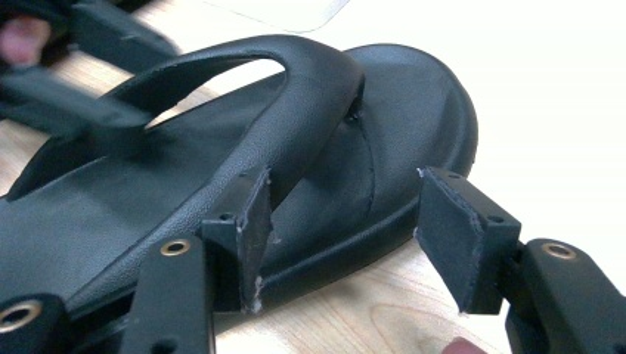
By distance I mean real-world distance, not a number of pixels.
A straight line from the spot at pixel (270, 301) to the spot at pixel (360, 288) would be 0.049m long.
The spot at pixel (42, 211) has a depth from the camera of 0.142m.
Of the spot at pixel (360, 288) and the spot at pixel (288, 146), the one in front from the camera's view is the spot at pixel (288, 146).
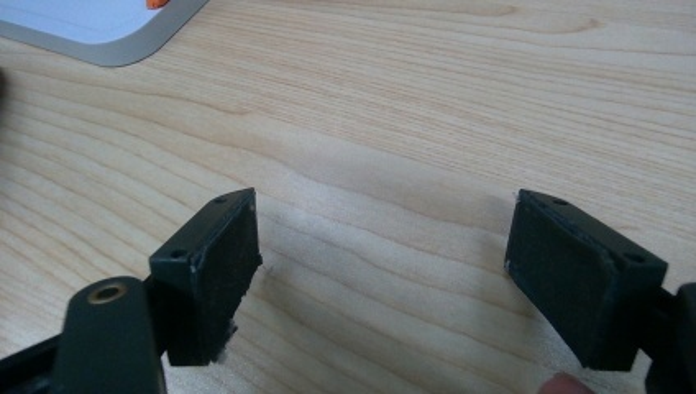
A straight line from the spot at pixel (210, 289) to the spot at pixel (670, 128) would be 0.155m long.
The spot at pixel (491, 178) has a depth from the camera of 0.119m.
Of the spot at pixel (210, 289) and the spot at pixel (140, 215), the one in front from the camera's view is the spot at pixel (210, 289).
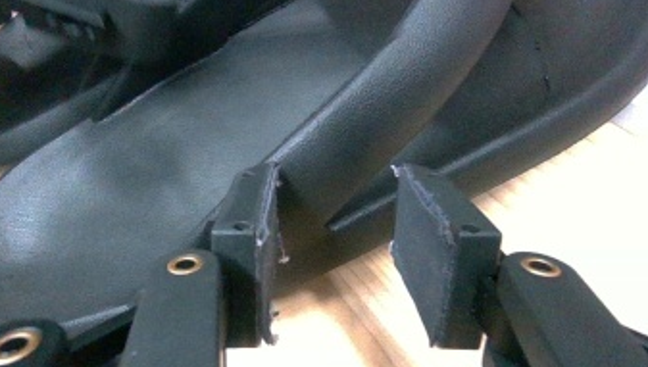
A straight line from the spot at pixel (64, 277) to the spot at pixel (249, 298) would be 0.094m long.
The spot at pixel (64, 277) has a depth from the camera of 0.131m.
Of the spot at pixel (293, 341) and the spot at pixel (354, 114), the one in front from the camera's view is the spot at pixel (354, 114).
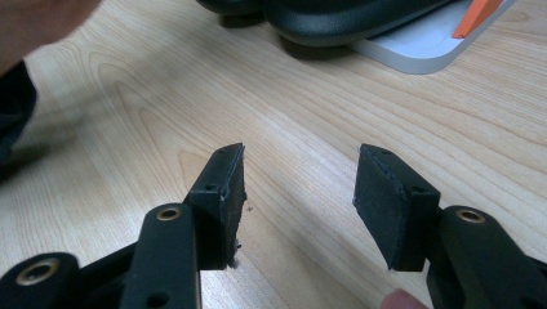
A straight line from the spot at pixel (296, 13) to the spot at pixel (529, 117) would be 0.142m long.
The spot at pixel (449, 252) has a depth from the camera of 0.060m.
